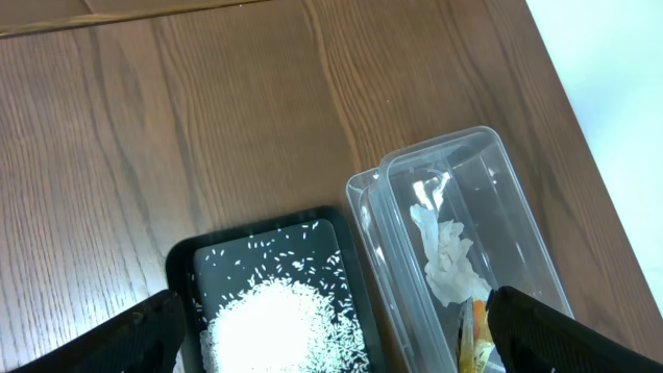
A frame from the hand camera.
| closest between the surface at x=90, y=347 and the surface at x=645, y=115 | the surface at x=90, y=347 |
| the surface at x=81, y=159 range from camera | 37.2 centimeters |
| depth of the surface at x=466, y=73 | 48.4 centimeters |
